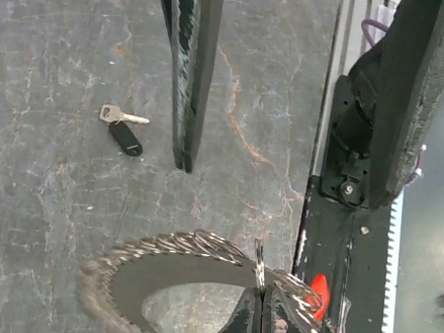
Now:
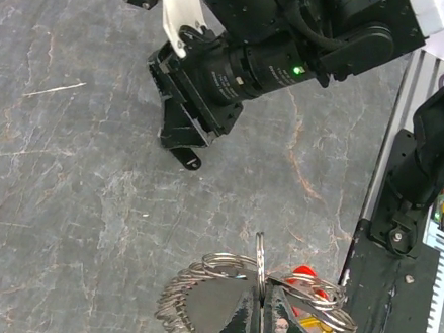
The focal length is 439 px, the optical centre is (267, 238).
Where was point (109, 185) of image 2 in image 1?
[46, 182]
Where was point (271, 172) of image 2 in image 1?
[214, 141]
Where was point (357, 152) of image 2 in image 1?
[299, 106]
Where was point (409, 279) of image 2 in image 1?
[364, 230]
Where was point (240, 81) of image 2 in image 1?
moved
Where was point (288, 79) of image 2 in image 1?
moved
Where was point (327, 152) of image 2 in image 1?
[268, 111]
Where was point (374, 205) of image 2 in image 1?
[323, 160]
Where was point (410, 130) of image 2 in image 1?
[348, 75]
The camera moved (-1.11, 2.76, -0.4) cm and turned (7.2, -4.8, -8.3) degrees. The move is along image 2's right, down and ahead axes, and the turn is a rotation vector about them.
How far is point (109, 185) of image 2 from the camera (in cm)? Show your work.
In image 1: (46, 182)
Lens distortion: small
With the camera's turn undone = (46, 182) rotated by (-7.2, 4.8, 8.3) degrees = (98, 211)
Disparity in y = 211 − 185 = 26 px
Pixels from centre = 211 − 238 = -27 px
Depth = (focal length × move down − pixels from centre × move ahead) ÷ disparity = (439 × 2.76 − (-27) × (-0.4)) ÷ 26 = (1211.64 − 10.8) ÷ 26 = 1200.84 ÷ 26 = 46.2 cm
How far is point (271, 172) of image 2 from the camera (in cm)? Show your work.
In image 1: (214, 141)
Lens distortion: small
With the camera's turn undone = (214, 141) rotated by (-7.2, 4.8, 8.3) degrees = (262, 194)
Disparity in y = 194 − 172 = 22 px
Pixels from centre = 194 − 238 = -44 px
Depth = (focal length × move down − pixels from centre × move ahead) ÷ disparity = (439 × 2.76 − (-44) × (-0.4)) ÷ 22 = (1211.64 − 17.6) ÷ 22 = 1194.04 ÷ 22 = 54.3 cm
